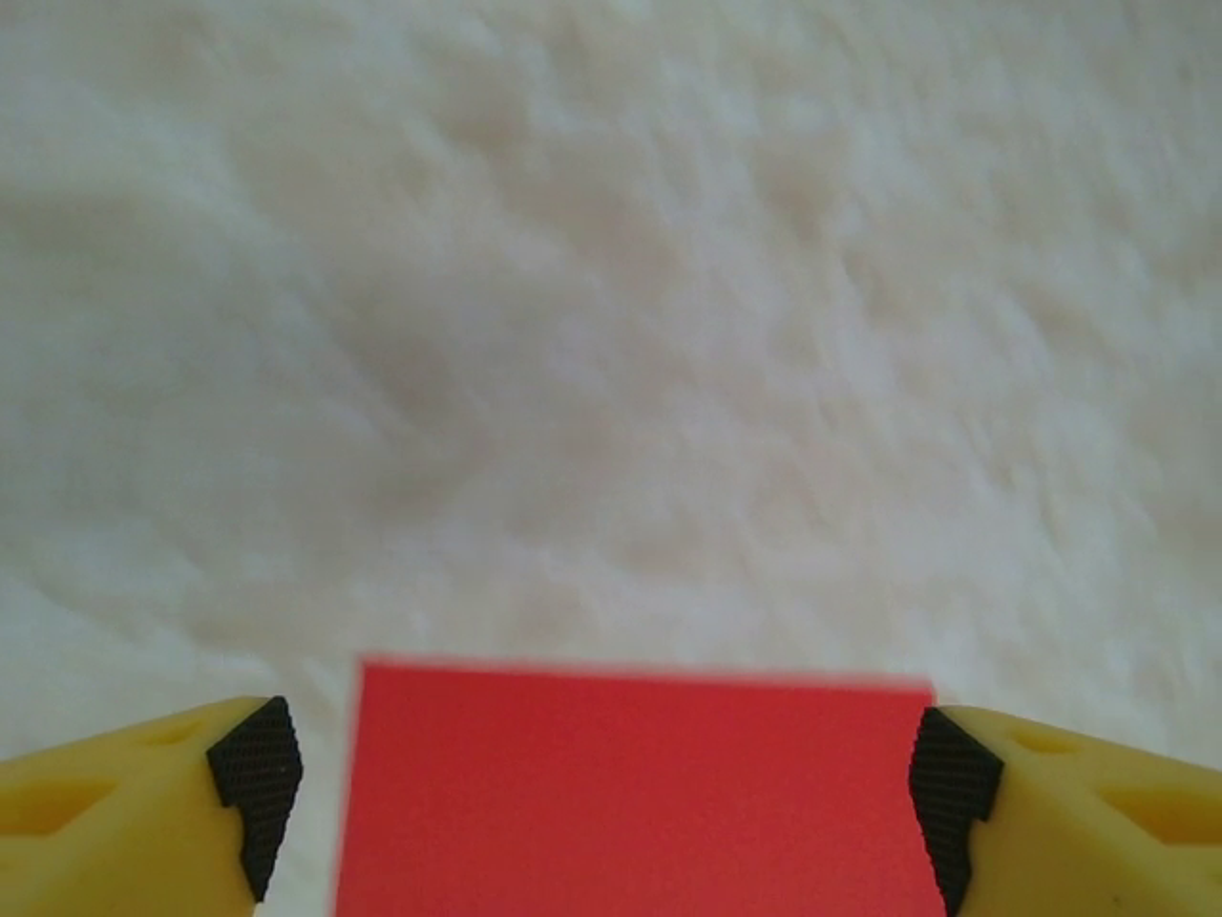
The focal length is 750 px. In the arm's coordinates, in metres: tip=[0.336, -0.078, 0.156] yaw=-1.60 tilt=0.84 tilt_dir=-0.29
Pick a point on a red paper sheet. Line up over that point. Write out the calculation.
Red paper sheet: at (520, 793)
Where the gripper would land: (467, 736)
Error right in the image ≈ 0.016 m
Error up in the image ≈ -0.016 m
Image right, in the arm's axes = (cos(yaw), sin(yaw)) = (cos(-1.60), sin(-1.60)) = (-0.029, -1.000)
Image up, in the arm's axes = (-sin(yaw), cos(yaw)) = (1.000, -0.029)
Move = error right · image right + error up · image up = 0.016 · (-0.029, -1.000) + (-0.016) · (1.000, -0.029) = (-0.016, -0.016) m
Goal = tip + move = (0.336, -0.078) + (-0.016, -0.016) = (0.320, -0.094) m
Length of the move = √((-0.016)² + (-0.016)²) = 0.023 m
Already lined up (within 0.02 m)? 0.023 ≥ 0.02, so no
